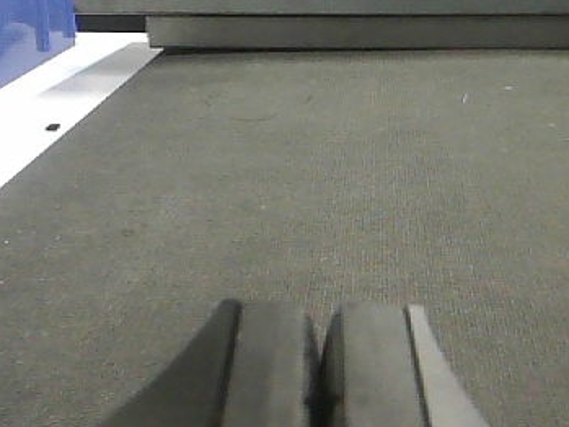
The surface at column 230, row 193 has a depth from the camera of 23.1 inches.
The surface at column 530, row 74 sits deeper in the scene than the surface at column 330, row 246, by 14.5 inches.
Judging by eye, the surface at column 15, row 354 is 15.6 inches from the camera.
